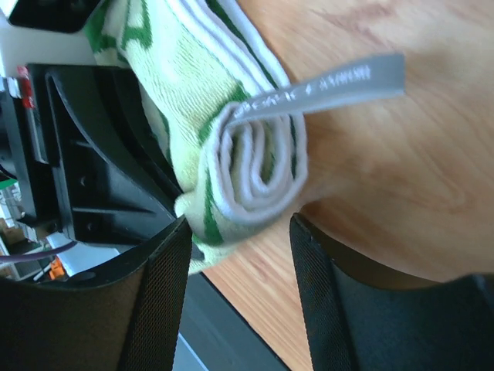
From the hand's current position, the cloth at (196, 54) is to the left.
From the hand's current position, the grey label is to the right.
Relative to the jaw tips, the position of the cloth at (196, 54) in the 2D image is higher.
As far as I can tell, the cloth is 12.8 centimeters from the camera.
